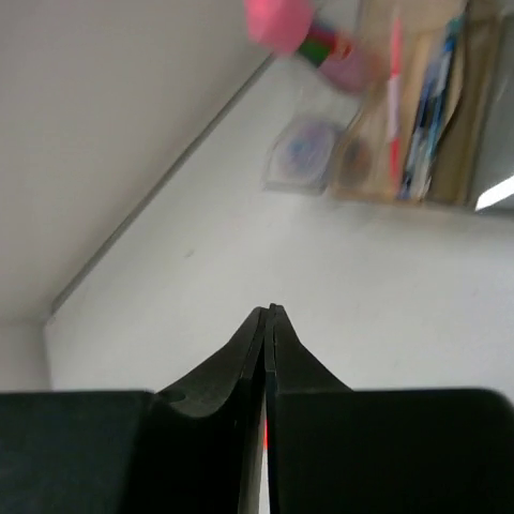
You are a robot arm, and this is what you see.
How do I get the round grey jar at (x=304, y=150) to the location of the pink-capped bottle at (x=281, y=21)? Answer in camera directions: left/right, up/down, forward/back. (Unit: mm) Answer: left 19, then up 72, then back 68
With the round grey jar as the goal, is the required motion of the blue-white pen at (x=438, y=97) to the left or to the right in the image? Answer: left
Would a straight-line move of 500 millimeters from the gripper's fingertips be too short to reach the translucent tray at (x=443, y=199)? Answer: No.
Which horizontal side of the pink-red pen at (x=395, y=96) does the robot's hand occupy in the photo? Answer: left
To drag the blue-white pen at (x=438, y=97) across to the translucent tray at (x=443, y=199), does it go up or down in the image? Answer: down
